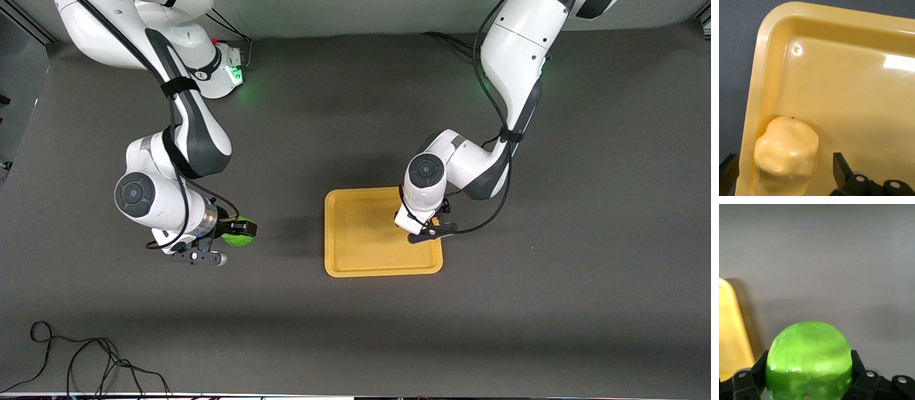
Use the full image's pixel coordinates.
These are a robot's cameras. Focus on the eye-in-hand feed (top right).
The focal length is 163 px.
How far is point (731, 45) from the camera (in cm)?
19.3
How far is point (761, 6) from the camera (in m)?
0.184
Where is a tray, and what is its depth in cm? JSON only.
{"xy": [849, 104], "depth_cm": 18.6}
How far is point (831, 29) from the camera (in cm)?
16.2
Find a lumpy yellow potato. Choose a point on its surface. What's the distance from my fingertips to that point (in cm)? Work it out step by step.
Where the fingertips would meet: pixel (786, 163), depth ≈ 16.4 cm
Lumpy yellow potato: pixel (786, 157), depth ≈ 14.9 cm
Ahead = object depth − fingertip depth = 14.9 − 16.4 = -1.5 cm
Right of the fingertips ≈ 0.1 cm
Down from the fingertips ≈ -1.1 cm
Total distance = √(ahead² + right² + down²) = √((-1.5)² + 0.1² + (-1.1)²) = 1.9 cm
